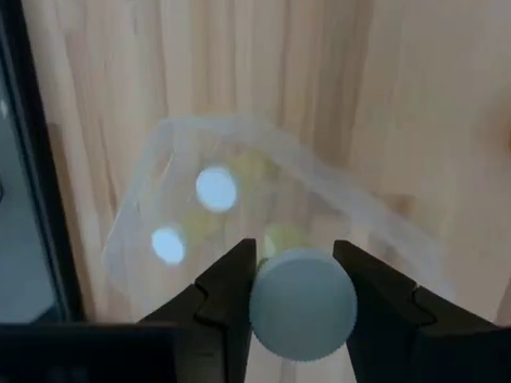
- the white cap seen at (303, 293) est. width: 2.5 centimeters
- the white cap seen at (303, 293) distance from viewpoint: 8.2 centimeters
